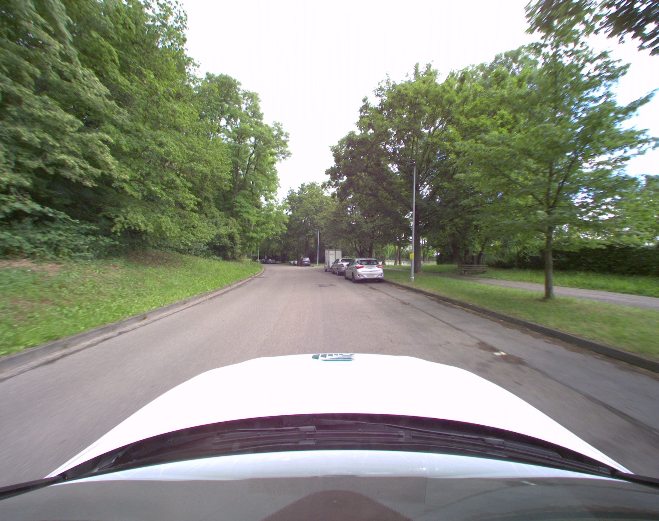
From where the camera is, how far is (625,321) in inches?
207

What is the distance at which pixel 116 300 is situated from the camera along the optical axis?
694cm

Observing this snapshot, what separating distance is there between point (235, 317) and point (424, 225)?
14194 mm

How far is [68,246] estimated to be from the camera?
27.9ft

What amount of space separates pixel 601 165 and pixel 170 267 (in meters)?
16.4

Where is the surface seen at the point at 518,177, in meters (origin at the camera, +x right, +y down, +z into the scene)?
(6.22, -2.69, 8.56)

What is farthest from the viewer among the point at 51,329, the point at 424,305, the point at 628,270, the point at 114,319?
the point at 628,270

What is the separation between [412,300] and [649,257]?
41.2 ft

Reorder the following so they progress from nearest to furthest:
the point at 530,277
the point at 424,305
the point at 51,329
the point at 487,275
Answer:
the point at 51,329
the point at 424,305
the point at 530,277
the point at 487,275

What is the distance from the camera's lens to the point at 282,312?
7.35 metres

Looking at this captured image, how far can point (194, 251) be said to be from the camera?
1870cm

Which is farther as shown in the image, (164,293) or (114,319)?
(164,293)

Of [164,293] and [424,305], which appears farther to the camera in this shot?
[164,293]

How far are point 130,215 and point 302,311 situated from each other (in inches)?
299

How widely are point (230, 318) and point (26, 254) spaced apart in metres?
6.28

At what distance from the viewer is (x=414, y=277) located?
1502cm

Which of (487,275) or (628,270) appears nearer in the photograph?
(628,270)

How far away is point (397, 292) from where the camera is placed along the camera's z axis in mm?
11063

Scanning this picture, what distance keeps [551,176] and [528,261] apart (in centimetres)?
1659

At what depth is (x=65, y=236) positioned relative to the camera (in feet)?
26.1

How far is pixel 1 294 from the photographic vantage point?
16.5 ft

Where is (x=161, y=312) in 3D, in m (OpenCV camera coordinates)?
(-4.60, 1.41, 7.20)

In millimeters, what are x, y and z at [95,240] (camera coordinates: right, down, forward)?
(-8089, -698, 9004)
